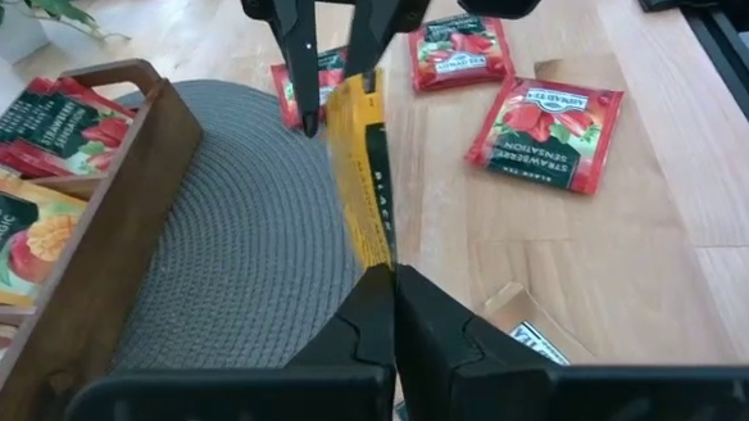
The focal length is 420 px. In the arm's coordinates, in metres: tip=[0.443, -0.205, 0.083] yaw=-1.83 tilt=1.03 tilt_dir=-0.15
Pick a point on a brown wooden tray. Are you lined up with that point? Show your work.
Brown wooden tray: at (59, 352)
Going straight down, the gripper lands at: (410, 374)
Gap right in the image: about -0.161 m
Gap up in the image: about 0.013 m
Image right, in the arm's axes = (cos(yaw), sin(yaw)) = (cos(-1.83), sin(-1.83)) = (-0.256, -0.967)
Image up, in the arm's axes = (-sin(yaw), cos(yaw)) = (0.967, -0.256)
Move = gap right * image right + gap up * image up = -0.161 * (-0.256, -0.967) + 0.013 * (0.967, -0.256) = (0.054, 0.152) m
Goal = tip + move = (0.443, -0.205) + (0.054, 0.152) = (0.497, -0.053) m
Length of the move = sqrt(0.054^2 + 0.152^2) = 0.161 m
Lined up (within 0.02 m)? 0.161 >= 0.02, so no
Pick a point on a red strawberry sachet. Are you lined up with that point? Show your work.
Red strawberry sachet: at (541, 141)
Going straight down, the gripper lands at: (410, 374)
Gap right in the image: about 0.083 m
Gap up in the image: about 0.112 m
Image right, in the arm's axes = (cos(yaw), sin(yaw)) = (cos(-1.83), sin(-1.83)) = (-0.256, -0.967)
Image up, in the arm's axes = (-sin(yaw), cos(yaw)) = (0.967, -0.256)
Move = gap right * image right + gap up * image up = 0.083 * (-0.256, -0.967) + 0.112 * (0.967, -0.256) = (0.087, -0.109) m
Goal = tip + move = (0.443, -0.205) + (0.087, -0.109) = (0.530, -0.314) m
Length of the move = sqrt(0.087^2 + (-0.109)^2) = 0.139 m
Lined up (within 0.02 m)? 0.139 >= 0.02, so no
